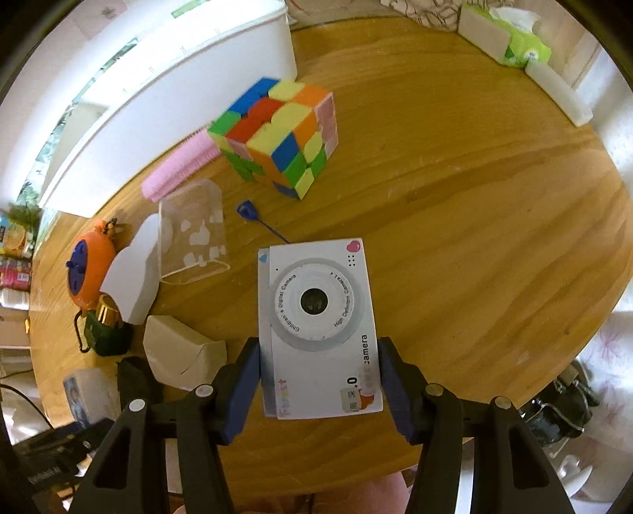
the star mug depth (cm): not in the image
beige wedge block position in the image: (180, 352)
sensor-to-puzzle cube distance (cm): 11
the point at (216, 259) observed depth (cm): 16
